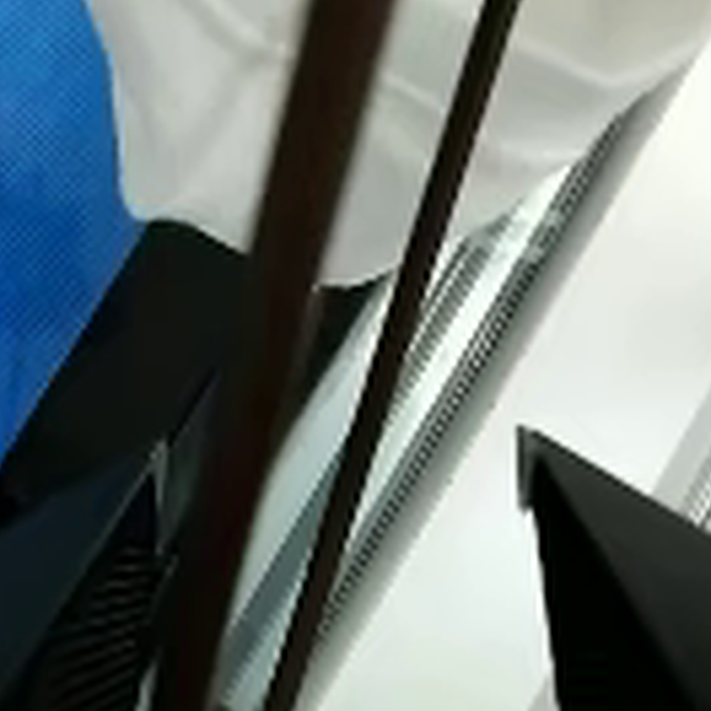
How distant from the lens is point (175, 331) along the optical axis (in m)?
0.316

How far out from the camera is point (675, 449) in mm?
370

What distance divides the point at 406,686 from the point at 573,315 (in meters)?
0.109

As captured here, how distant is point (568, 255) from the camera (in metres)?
0.349

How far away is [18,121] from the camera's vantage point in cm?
29.4

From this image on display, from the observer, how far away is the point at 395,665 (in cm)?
34.8

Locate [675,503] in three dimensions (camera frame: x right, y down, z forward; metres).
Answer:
(0.091, 0.042, 0.373)

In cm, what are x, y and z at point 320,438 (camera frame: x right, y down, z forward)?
(-0.9, 2.1, 33.4)

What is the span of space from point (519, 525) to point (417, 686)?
0.051 m

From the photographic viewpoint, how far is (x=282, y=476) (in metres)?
0.333

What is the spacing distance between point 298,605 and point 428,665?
0.042 m

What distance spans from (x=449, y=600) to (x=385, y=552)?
2.4 cm

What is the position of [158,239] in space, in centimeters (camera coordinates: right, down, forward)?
(-4.8, -2.8, 31.1)

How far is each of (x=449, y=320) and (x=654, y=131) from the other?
78 mm

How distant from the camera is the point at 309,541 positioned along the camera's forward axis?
13.36 inches

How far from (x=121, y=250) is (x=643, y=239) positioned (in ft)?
0.472

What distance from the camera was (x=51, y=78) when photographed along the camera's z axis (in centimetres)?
29.5

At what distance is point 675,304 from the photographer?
363 mm
